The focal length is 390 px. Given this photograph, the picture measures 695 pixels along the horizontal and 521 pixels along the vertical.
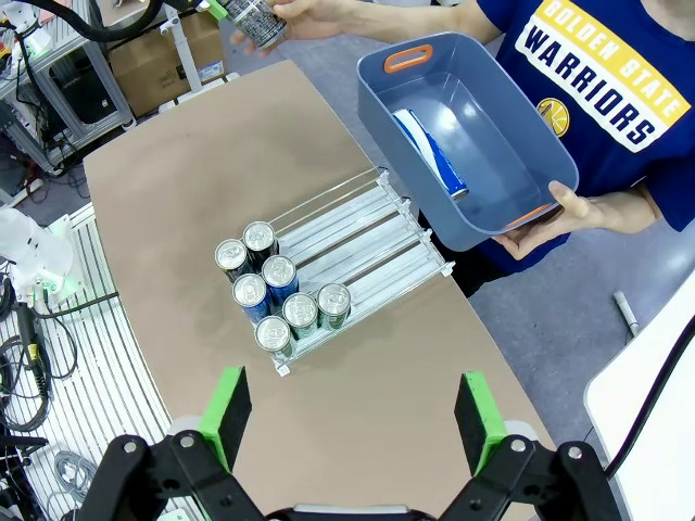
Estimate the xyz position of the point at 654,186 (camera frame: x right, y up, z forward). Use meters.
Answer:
(0.473, 0.131, 0.458)

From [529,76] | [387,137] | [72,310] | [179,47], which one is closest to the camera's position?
[387,137]

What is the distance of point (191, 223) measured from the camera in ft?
2.48

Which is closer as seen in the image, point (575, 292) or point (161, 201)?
point (161, 201)

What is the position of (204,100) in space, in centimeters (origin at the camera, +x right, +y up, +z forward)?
(-34.8, 42.1, 85.8)

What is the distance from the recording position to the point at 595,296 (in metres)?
1.73

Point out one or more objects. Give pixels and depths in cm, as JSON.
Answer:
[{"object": "lanes", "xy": [358, 232], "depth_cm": 76.5}, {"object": "blue-grey bin", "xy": [467, 232], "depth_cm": 43.5}]

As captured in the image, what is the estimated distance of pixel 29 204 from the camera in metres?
1.64

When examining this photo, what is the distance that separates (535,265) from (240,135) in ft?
4.97

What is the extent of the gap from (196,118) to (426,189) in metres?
0.64

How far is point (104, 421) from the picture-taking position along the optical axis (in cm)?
73.3

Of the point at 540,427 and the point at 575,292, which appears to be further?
the point at 575,292

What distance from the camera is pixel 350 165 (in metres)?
0.82

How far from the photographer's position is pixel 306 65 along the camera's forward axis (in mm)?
2007

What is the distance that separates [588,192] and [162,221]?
31.71 inches

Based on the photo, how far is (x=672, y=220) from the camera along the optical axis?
457 millimetres

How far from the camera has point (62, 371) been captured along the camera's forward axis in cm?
75.3

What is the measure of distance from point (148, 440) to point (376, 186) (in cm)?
74.8
